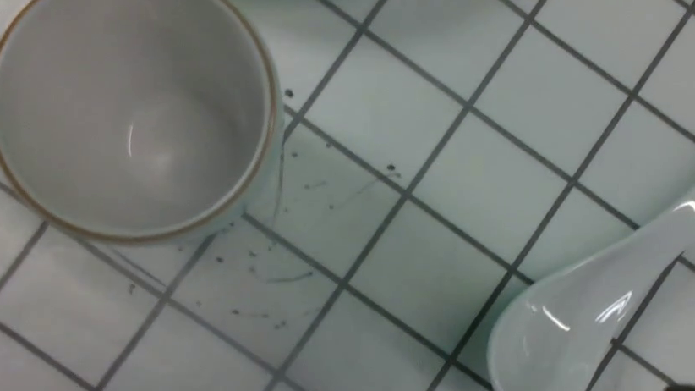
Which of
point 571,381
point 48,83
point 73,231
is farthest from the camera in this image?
point 571,381

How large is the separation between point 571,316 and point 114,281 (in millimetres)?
164

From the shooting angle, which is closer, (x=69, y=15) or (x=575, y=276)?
(x=69, y=15)

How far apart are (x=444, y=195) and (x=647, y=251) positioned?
0.079m

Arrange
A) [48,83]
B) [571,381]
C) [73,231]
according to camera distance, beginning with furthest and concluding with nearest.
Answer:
1. [571,381]
2. [48,83]
3. [73,231]

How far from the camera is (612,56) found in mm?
289

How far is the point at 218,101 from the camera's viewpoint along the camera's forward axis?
27.6 cm

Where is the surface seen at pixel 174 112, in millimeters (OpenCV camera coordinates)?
(-61, -29, 284)

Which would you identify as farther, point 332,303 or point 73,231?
point 332,303

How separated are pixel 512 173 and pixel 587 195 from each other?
0.030m

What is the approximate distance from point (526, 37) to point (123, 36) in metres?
0.143

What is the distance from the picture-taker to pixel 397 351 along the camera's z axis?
0.278 m

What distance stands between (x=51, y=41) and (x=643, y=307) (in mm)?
217

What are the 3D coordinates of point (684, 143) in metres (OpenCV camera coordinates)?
(0.129, -0.020, 0.285)

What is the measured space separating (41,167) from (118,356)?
0.083 metres

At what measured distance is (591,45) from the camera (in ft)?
0.950

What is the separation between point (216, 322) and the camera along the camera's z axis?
11.04 inches

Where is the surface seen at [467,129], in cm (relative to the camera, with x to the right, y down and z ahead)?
(4.5, -2.5, 28.7)

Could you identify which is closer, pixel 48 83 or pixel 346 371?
pixel 48 83

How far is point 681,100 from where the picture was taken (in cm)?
28.7

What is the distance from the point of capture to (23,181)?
0.700ft

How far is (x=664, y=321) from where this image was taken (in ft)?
0.912

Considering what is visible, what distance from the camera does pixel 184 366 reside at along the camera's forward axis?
0.915 feet
